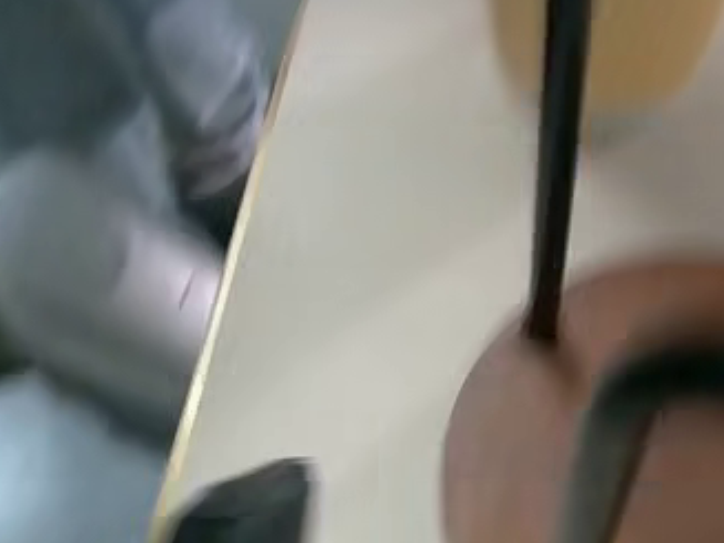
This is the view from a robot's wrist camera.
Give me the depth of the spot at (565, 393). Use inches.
7 in
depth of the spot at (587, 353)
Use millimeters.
180 mm
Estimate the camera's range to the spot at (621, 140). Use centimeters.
22 cm
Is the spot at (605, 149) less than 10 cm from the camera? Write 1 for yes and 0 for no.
0
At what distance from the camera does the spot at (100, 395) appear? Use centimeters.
40 cm
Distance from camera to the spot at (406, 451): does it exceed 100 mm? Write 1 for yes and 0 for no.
1
